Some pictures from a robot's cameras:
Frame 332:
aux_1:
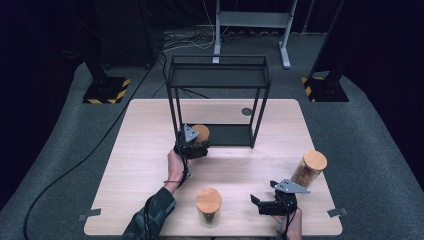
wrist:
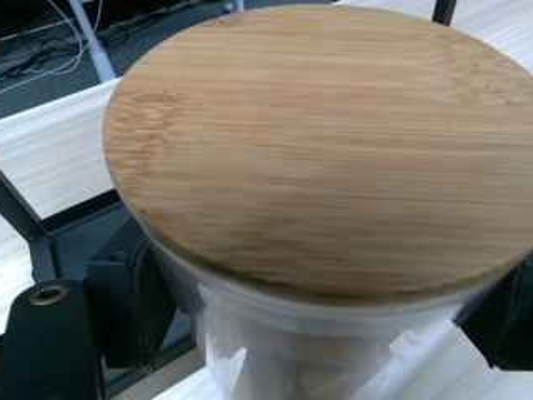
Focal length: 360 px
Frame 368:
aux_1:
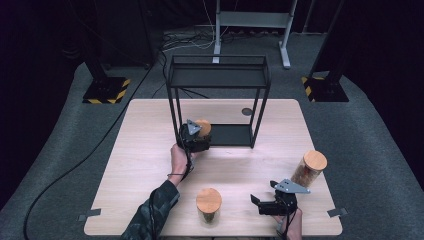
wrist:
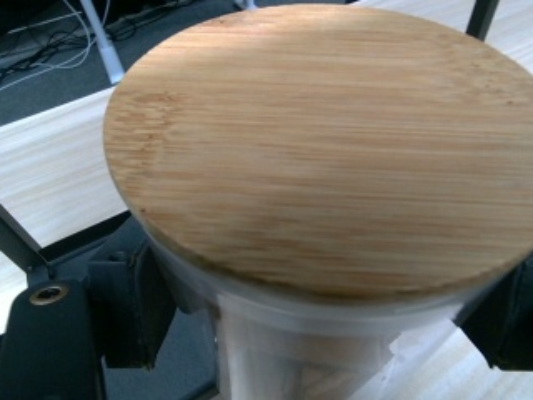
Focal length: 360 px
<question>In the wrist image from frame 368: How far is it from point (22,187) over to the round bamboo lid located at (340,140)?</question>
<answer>0.266 m</answer>
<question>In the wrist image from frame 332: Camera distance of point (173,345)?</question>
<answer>0.156 m</answer>
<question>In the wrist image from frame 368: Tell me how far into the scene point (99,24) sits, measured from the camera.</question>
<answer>1.610 m</answer>
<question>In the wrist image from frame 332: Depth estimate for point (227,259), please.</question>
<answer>0.038 m</answer>
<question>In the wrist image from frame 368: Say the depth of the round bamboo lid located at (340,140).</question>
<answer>0.047 m</answer>
